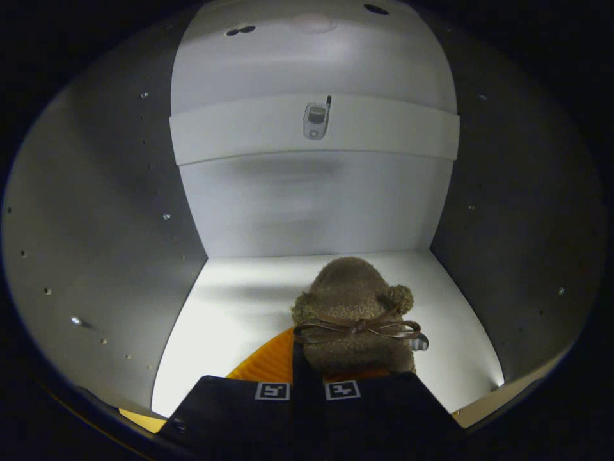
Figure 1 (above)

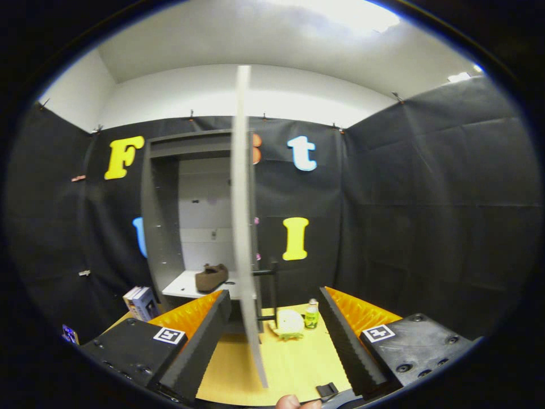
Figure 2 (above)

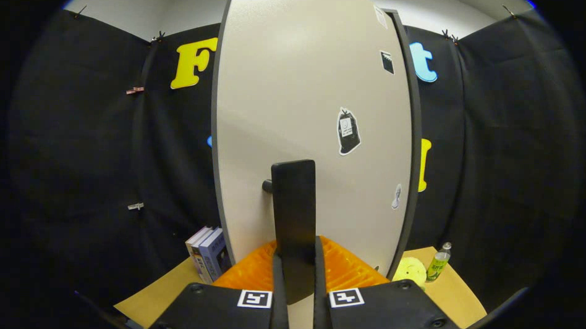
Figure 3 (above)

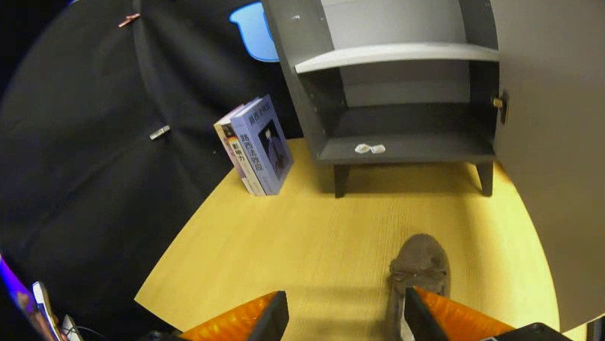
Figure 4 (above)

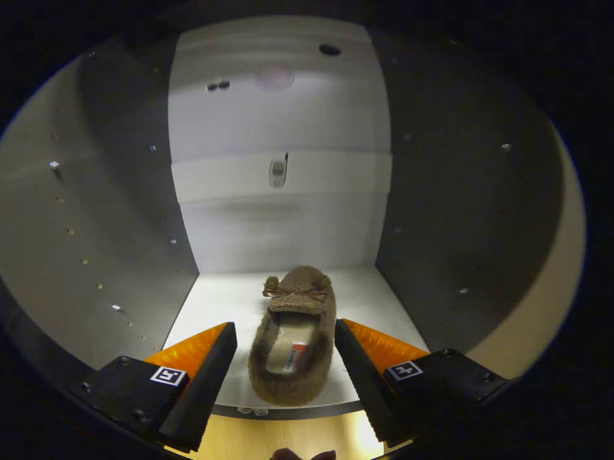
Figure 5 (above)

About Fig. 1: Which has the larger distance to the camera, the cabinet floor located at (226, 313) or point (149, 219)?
the cabinet floor located at (226, 313)
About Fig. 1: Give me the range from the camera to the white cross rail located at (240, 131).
about 0.177 meters
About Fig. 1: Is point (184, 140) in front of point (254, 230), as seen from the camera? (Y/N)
Y
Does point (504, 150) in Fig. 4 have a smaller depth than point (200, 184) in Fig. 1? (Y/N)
N
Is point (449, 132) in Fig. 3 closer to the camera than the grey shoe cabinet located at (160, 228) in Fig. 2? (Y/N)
N
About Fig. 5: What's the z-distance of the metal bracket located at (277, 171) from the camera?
about 0.278 meters
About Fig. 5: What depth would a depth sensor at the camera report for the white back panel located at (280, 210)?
about 0.304 meters
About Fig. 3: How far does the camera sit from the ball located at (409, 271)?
about 0.501 meters
